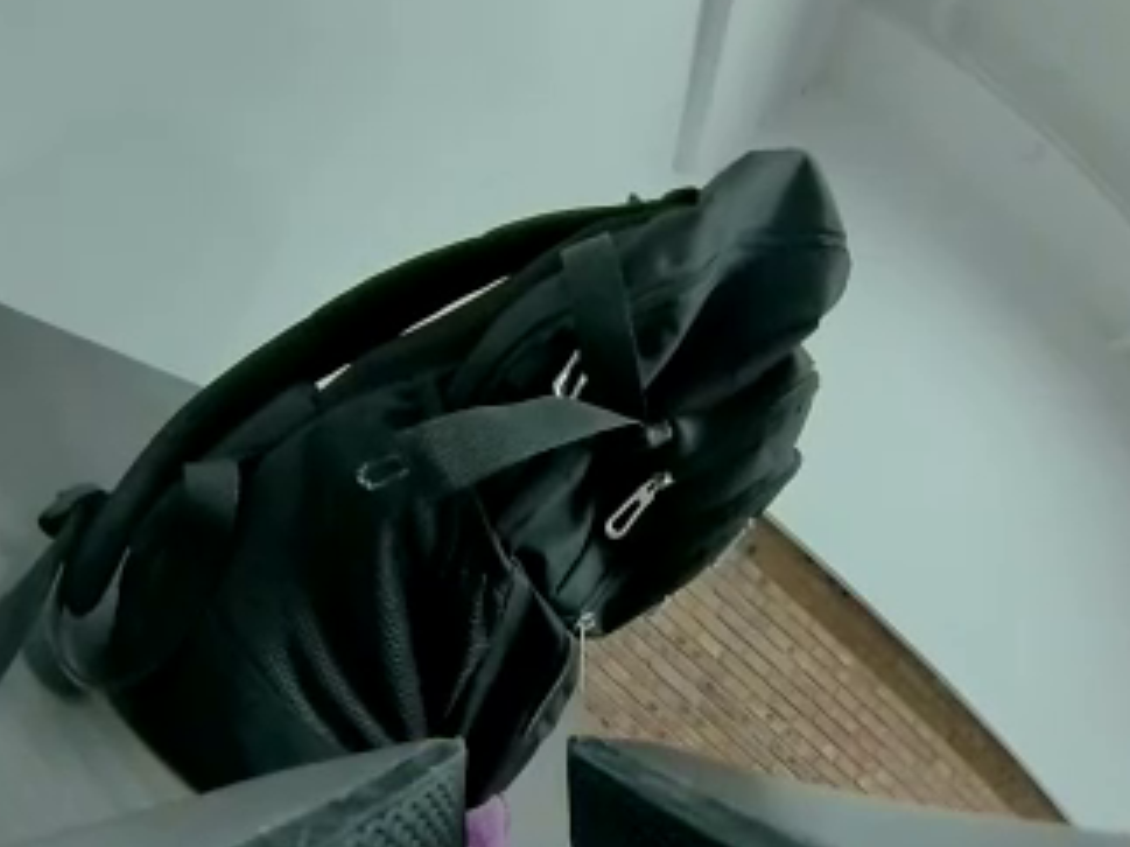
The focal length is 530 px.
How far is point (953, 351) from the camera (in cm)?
157.9
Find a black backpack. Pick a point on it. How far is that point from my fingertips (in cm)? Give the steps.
Where the fingertips would meet: pixel (544, 728), depth ≈ 11.0 cm
Black backpack: pixel (376, 537), depth ≈ 22.0 cm
Ahead = object depth − fingertip depth = 22.0 − 11.0 = 11.0 cm
Right of the fingertips ≈ -6.4 cm
Down from the fingertips ≈ -3.1 cm
Distance = √(ahead² + right² + down²) = √(11.0² + (-6.4)² + (-3.1)²) = 13.1 cm
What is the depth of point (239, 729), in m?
0.215
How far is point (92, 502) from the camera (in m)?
0.228
